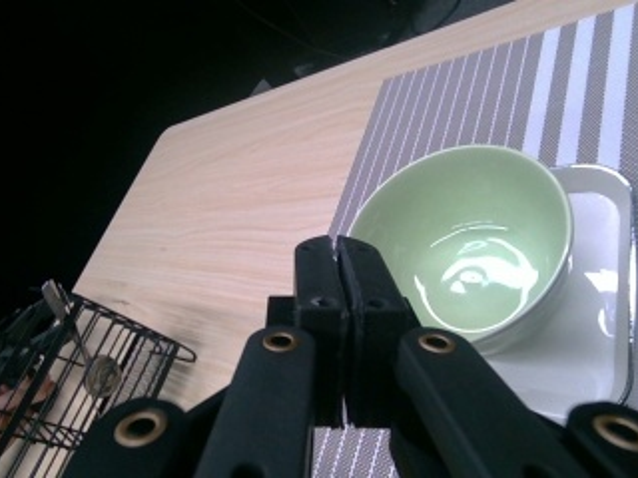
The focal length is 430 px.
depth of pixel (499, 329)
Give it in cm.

approx. 19 centimetres

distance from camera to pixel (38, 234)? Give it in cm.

approx. 115 centimetres

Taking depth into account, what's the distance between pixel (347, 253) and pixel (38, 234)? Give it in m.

approx. 1.31 metres

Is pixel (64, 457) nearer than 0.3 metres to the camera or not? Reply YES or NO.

NO

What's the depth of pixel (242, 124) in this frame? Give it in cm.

approx. 61 centimetres

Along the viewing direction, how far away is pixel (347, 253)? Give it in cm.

approx. 10 centimetres

